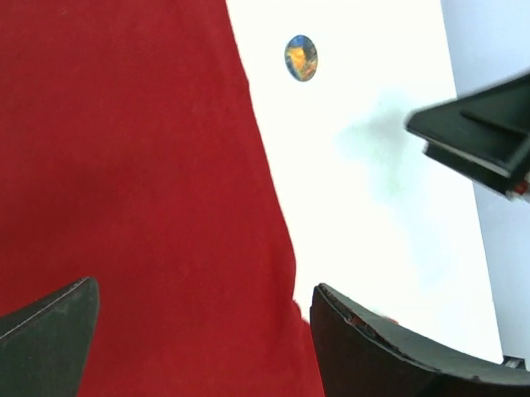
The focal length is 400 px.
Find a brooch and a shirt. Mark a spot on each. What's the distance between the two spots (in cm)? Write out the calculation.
Brooch: pixel (300, 56), depth ≈ 39.4 cm
Shirt: pixel (78, 180), depth ≈ 28.1 cm
Gap in the image plane ≈ 23.3 cm
Depth gap = 39.4 - 28.1 = 11.3 cm
Total distance = √(gap in the image plane² + depth gap²) = √(23.3² + 11.3²) = 25.9 cm
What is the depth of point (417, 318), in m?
0.509
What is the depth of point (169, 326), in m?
0.321
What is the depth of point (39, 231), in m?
0.268
